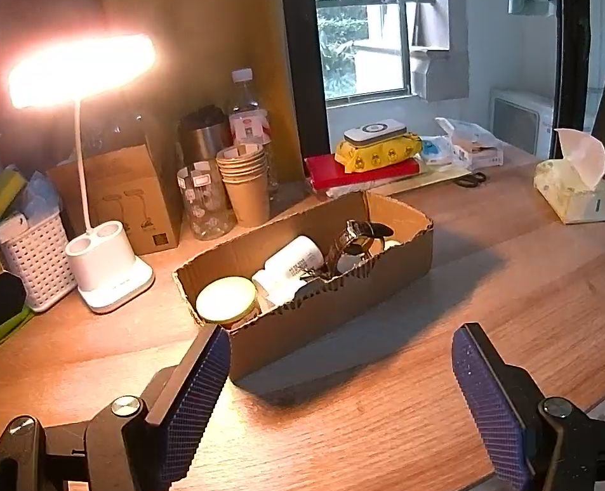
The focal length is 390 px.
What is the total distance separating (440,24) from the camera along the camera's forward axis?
6.678 feet

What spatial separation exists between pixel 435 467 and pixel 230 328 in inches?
8.04

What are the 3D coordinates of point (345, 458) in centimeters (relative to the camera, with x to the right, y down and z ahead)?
(2.9, 16.5, 26.8)

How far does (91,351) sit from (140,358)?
0.074 m

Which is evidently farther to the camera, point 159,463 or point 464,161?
point 464,161

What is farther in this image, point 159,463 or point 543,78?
point 543,78

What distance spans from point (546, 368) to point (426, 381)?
11.3 cm

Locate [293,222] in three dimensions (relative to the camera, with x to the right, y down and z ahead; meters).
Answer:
(-0.011, -0.026, 0.461)

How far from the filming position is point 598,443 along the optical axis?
0.196ft

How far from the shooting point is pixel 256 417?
1.031ft

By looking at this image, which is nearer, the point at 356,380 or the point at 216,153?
the point at 356,380

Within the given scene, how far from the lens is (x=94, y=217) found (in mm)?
529

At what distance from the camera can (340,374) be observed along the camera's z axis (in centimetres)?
34.2

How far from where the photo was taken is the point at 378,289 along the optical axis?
1.304 feet

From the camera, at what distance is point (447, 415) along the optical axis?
28.2 cm

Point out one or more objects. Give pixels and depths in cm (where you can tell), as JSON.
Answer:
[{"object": "jar", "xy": [226, 301], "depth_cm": 34.6}, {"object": "tissue box", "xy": [576, 193], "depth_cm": 43.4}, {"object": "cardboard box", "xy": [306, 282]}, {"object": "lamp", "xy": [109, 266], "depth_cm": 48.9}]

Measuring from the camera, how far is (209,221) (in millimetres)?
568

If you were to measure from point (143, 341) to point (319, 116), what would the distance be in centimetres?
55.8
